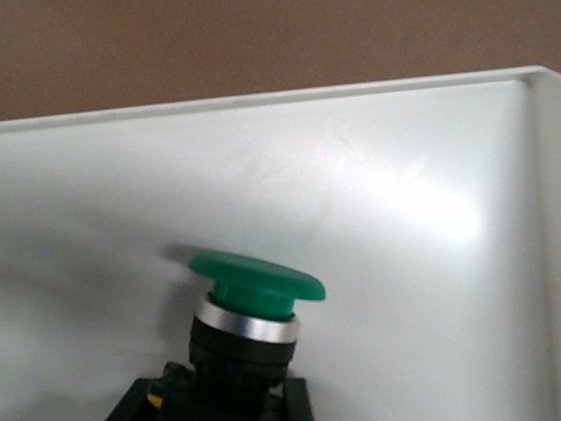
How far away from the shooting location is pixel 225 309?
0.136m

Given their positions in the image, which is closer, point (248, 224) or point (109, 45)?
point (248, 224)

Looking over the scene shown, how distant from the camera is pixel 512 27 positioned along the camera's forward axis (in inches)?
9.10

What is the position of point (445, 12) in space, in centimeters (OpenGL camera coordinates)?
(7.2, 8.6, -23.0)

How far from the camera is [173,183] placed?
168 millimetres

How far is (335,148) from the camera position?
0.553 ft

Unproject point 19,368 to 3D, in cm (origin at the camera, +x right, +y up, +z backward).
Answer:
(-9.0, -5.4, -17.0)

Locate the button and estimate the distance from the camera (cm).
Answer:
[255, 287], 13.7 cm

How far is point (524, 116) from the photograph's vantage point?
0.570 ft

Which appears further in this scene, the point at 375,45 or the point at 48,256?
the point at 375,45

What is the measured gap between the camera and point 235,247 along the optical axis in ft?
0.562

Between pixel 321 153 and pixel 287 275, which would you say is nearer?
pixel 287 275

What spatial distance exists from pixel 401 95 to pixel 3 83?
174mm

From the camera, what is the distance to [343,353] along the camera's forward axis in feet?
0.569

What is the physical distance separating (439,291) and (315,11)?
0.432 ft

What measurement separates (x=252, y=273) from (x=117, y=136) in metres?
0.067

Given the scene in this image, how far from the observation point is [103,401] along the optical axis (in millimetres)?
171

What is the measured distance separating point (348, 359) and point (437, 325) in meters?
0.033
